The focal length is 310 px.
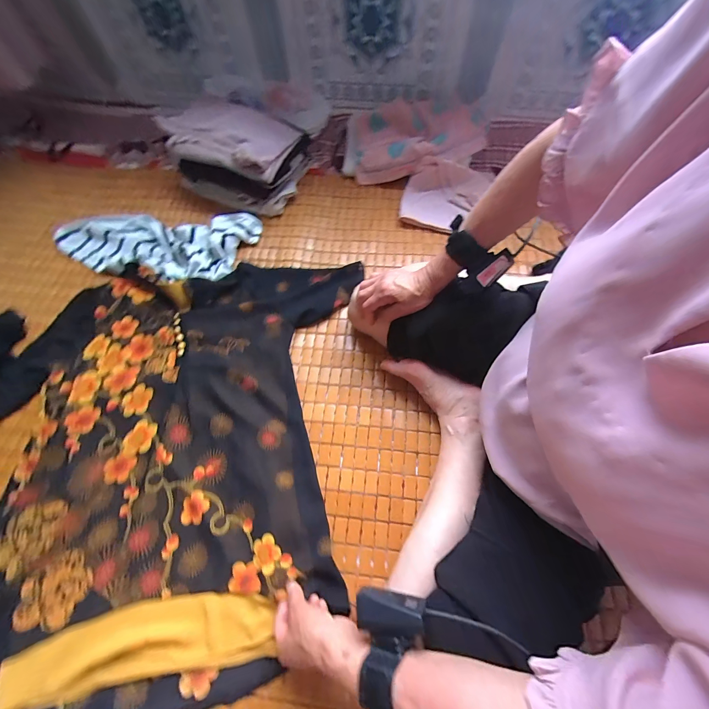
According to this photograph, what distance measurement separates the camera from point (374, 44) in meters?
0.745

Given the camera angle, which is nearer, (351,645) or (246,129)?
(351,645)

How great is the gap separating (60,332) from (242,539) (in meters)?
0.543

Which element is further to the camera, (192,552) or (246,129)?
(246,129)

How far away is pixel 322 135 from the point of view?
2.759 ft

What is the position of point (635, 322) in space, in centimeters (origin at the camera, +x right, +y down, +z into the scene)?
(17.6, -2.0, 19.7)

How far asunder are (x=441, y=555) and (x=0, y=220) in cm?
119.8

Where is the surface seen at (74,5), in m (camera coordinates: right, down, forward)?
(-0.680, -0.847, 0.764)

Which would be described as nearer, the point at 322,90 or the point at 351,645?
the point at 351,645

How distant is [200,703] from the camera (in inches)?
15.36

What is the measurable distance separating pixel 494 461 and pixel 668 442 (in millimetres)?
239

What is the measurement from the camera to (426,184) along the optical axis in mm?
765

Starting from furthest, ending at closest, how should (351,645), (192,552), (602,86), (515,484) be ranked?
(192,552)
(515,484)
(351,645)
(602,86)

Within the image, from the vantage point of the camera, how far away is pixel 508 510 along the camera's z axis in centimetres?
40.9

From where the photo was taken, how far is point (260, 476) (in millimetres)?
492

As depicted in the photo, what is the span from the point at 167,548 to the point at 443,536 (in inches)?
15.72

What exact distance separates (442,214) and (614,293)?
1.938 ft

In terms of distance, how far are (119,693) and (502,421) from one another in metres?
0.582

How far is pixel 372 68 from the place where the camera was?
77.9 cm

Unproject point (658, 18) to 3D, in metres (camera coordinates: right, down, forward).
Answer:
(0.592, -0.654, 0.613)

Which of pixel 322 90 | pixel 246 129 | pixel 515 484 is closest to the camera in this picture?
pixel 515 484

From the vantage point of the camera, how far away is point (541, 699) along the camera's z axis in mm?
219

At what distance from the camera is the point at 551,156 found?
1.052 ft
